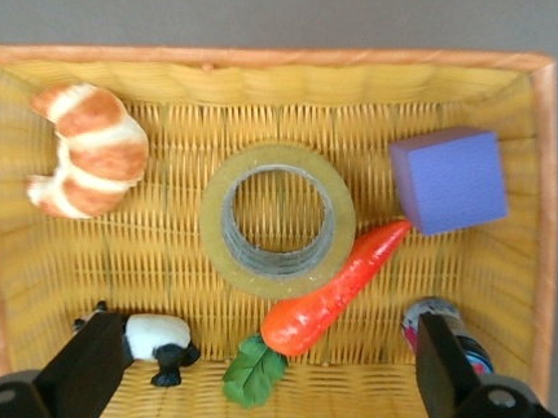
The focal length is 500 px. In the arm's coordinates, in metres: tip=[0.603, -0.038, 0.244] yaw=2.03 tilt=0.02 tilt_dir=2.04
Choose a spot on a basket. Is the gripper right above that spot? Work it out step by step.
Basket: at (206, 102)
Where the gripper would land: (281, 206)
Gap right in the image ≈ -0.056 m
Gap up in the image ≈ 0.083 m
Image right, in the arm's axes = (cos(yaw), sin(yaw)) = (cos(2.03), sin(2.03)) = (-0.443, 0.896)
Image up, in the arm's axes = (-sin(yaw), cos(yaw)) = (-0.896, -0.443)
Move = gap right × image right + gap up × image up = -0.056 × (-0.443, 0.896) + 0.083 × (-0.896, -0.443) = (-0.050, -0.087) m
New position = tip + move = (0.603, -0.038) + (-0.050, -0.087) = (0.553, -0.125) m
Distance to move = √((-0.050)² + (-0.087)²) = 0.100 m
Lined up (within 0.02 m)? 0.100 ≥ 0.02, so no
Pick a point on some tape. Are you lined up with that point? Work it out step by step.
Tape: at (263, 272)
Where the gripper would land: (281, 206)
Gap right in the image ≈ -0.013 m
Gap up in the image ≈ -0.040 m
Image right, in the arm's axes = (cos(yaw), sin(yaw)) = (cos(2.03), sin(2.03)) = (-0.443, 0.896)
Image up, in the arm's axes = (-sin(yaw), cos(yaw)) = (-0.896, -0.443)
Move = gap right × image right + gap up × image up = -0.013 × (-0.443, 0.896) + (-0.040) × (-0.896, -0.443) = (0.042, 0.006) m
New position = tip + move = (0.603, -0.038) + (0.042, 0.006) = (0.645, -0.032) m
Distance to move = √(0.042² + 0.006²) = 0.042 m
Lined up (within 0.02 m)? 0.042 ≥ 0.02, so no
